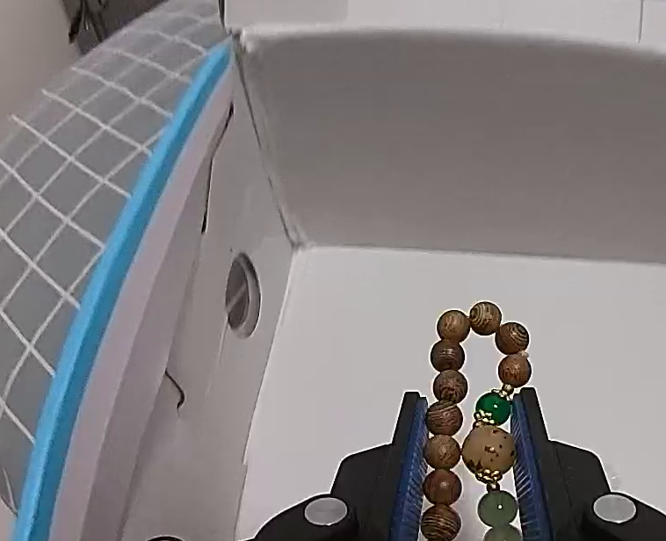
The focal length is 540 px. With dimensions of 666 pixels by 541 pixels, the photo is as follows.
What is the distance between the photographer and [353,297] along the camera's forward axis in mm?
252

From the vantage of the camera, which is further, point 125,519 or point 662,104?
point 662,104

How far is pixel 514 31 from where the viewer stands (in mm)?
164

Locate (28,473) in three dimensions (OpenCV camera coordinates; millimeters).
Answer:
(-71, 43, 100)

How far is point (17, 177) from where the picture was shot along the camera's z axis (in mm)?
360

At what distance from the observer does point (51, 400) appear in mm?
110

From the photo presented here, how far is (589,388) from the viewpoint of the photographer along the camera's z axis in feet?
0.67

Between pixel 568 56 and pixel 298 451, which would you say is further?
pixel 298 451

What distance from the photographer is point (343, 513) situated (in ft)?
0.24

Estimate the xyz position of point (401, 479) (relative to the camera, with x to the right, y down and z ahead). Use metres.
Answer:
(0.010, 0.033, 0.081)

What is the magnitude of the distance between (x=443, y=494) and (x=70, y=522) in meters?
0.09

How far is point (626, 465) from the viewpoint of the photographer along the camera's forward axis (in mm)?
182

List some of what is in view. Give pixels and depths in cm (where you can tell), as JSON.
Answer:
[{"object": "open white box", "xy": [604, 153], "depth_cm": 19.1}, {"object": "wooden bead bracelet", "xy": [446, 469]}]

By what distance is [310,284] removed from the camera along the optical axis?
26.0cm

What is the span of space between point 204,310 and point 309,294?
0.270 feet

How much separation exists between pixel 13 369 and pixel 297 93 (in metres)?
0.22

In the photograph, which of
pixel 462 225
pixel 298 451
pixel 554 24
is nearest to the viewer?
pixel 298 451

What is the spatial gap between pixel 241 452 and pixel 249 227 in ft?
0.30
